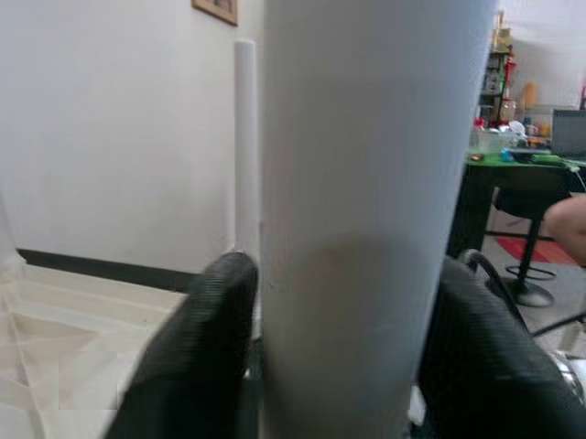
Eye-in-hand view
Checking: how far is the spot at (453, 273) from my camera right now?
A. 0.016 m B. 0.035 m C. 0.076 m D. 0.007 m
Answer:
C
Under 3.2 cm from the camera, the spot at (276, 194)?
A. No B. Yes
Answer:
A
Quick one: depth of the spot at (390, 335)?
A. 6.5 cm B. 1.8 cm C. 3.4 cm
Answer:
A
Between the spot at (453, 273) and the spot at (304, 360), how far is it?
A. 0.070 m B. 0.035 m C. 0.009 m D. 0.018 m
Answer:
B
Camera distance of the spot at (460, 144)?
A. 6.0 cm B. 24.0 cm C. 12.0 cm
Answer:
A
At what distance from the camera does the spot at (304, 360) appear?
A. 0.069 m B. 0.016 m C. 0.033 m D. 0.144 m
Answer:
A
